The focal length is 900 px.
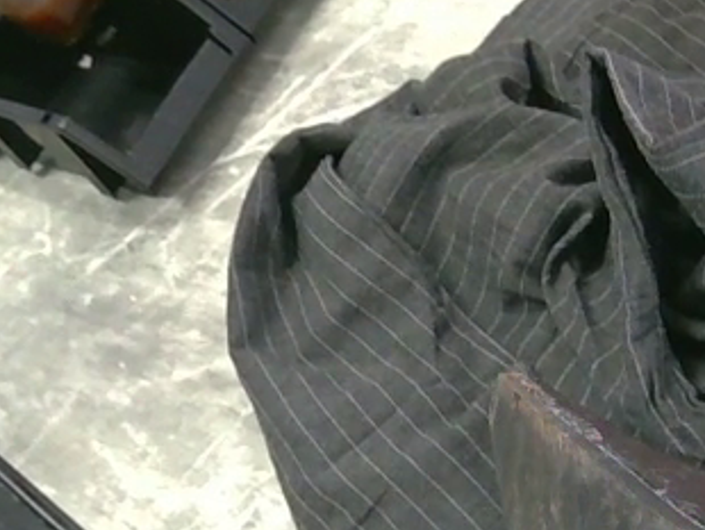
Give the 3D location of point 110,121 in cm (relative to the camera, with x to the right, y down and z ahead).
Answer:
(-16.9, -10.0, 61.2)

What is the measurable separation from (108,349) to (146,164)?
11.0cm

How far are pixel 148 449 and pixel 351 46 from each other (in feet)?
0.908

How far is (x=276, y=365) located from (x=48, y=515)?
0.162 meters

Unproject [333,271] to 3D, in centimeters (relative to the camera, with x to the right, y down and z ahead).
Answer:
(-0.9, 0.3, 41.3)

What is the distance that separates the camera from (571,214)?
0.366 m

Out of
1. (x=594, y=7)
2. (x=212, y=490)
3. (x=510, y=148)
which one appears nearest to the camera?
(x=510, y=148)

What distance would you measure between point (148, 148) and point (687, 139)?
1.083 feet

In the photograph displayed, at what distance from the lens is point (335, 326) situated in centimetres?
40.6

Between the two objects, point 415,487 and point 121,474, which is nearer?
point 415,487

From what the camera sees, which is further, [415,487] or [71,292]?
[71,292]

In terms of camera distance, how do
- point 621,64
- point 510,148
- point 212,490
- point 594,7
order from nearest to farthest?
1. point 621,64
2. point 510,148
3. point 212,490
4. point 594,7

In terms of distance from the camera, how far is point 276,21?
0.608 meters

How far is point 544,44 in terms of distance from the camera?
1.591ft

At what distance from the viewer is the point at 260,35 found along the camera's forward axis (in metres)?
0.606

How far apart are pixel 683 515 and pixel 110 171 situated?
0.502 m

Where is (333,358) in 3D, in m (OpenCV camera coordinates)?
(-0.009, 0.042, 0.402)

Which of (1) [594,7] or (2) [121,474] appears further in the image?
(1) [594,7]

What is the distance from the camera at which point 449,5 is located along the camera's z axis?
1.805 feet

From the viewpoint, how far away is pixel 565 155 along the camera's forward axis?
15.04 inches

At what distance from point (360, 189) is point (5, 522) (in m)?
0.261

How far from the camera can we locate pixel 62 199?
0.594 meters

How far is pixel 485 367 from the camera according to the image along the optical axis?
1.234 ft
